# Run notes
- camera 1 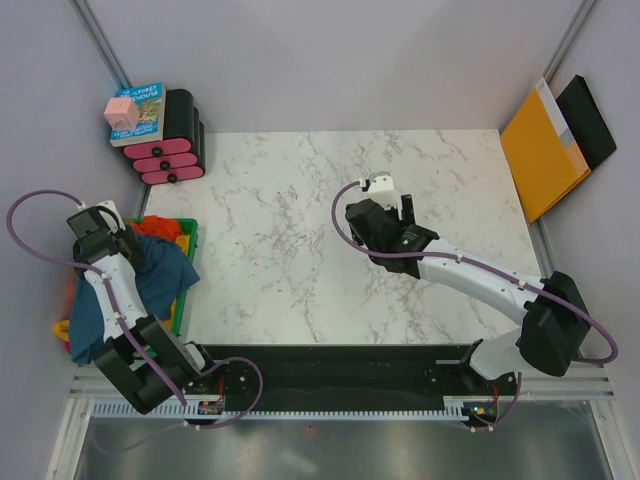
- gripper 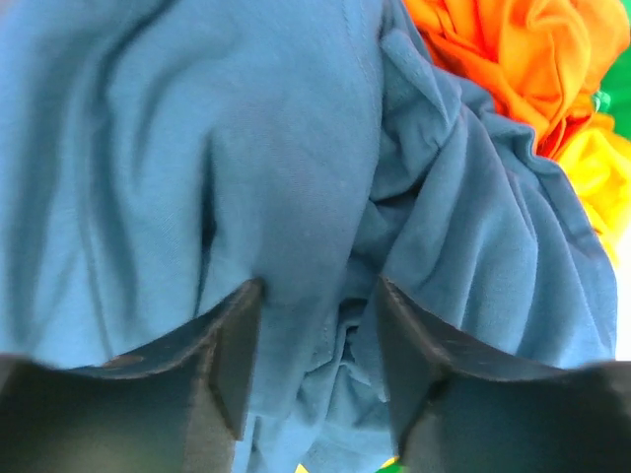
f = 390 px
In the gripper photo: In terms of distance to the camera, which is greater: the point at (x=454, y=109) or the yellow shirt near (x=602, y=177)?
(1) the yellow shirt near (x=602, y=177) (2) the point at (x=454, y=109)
(1)
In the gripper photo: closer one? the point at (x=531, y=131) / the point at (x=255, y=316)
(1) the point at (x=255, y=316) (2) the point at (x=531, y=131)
(1)
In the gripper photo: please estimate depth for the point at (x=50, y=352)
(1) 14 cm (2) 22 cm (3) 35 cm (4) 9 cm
(1)
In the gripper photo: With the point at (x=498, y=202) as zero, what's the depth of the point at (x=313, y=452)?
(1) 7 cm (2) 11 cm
(1)
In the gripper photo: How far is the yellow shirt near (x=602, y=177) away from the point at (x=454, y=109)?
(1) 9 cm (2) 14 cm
(1)
